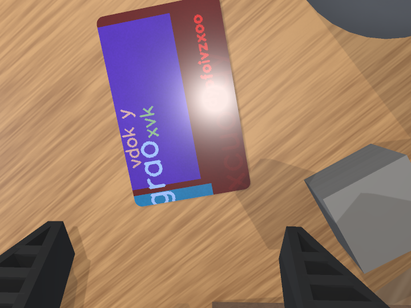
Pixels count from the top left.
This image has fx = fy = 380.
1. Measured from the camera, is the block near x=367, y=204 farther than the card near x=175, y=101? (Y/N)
N
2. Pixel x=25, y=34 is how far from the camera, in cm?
Around 16.7 centimetres
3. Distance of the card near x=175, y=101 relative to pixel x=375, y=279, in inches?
Around 4.9 inches
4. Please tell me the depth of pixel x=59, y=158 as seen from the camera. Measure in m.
Around 0.174 metres
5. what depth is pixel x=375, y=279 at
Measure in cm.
Around 17.6 centimetres
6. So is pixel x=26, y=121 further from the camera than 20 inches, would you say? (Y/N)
N
